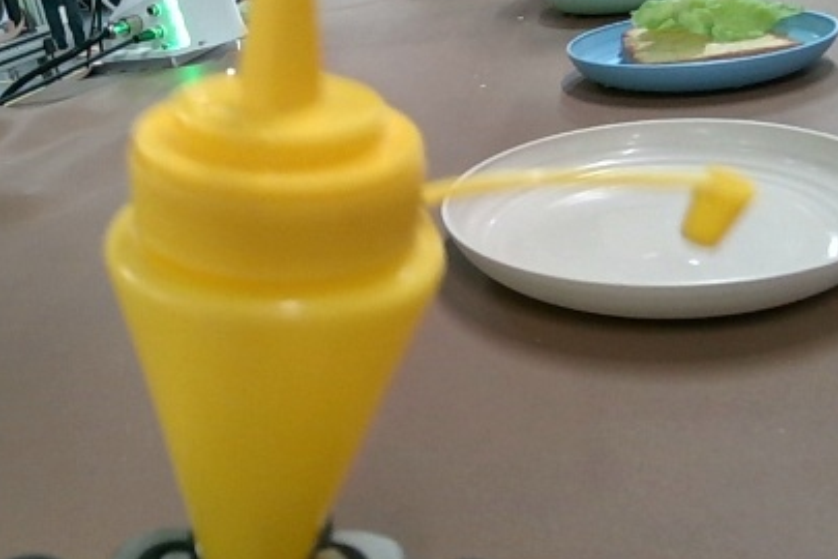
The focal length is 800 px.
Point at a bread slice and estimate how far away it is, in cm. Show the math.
Location: (644, 46)
Edges: (623, 45), (795, 45)
Size in the image = 795 − 623 = 172 px
Real size ≈ 12.2 cm
Distance = focal length × real size / size in the image = 800 × 12.2 / 172 = 56.7 cm
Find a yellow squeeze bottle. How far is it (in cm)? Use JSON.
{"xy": [276, 253], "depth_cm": 9.1}
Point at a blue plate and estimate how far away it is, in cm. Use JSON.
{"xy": [677, 73], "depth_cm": 55.8}
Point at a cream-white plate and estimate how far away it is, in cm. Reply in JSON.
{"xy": [603, 249], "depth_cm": 36.3}
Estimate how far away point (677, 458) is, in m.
0.242
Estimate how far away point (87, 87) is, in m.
1.009
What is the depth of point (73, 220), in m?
0.544
